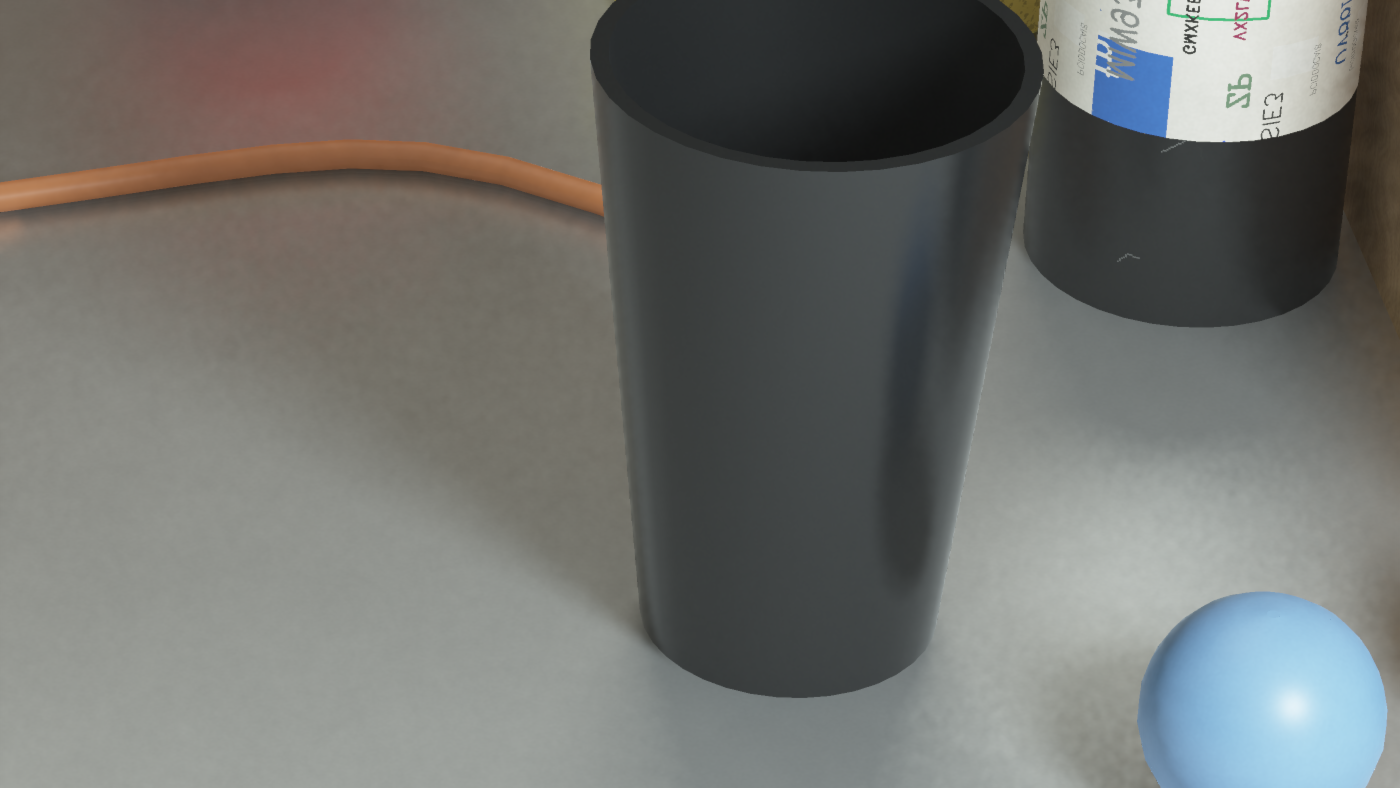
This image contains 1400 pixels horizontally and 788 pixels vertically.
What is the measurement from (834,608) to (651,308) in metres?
0.063

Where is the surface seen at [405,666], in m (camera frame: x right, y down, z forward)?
(-0.049, 0.046, 0.888)

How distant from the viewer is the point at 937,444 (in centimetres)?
86.2

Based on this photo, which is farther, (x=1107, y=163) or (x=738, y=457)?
(x=1107, y=163)

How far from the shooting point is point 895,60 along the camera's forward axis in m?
0.879

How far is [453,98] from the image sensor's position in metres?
1.048

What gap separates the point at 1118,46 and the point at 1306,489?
8.8 centimetres

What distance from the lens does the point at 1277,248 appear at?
3.217ft

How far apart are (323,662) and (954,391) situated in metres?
0.118

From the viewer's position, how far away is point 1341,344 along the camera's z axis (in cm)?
98.2

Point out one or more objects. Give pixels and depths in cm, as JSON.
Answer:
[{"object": "ball", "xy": [1262, 698], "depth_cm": 83.1}]

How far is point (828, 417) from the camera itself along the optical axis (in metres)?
0.846

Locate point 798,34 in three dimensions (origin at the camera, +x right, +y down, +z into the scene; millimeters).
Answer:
(16, -60, 880)

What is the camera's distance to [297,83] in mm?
1051

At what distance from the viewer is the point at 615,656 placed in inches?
35.13

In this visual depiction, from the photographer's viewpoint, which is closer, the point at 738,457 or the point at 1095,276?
the point at 738,457

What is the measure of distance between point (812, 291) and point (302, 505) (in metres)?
0.135
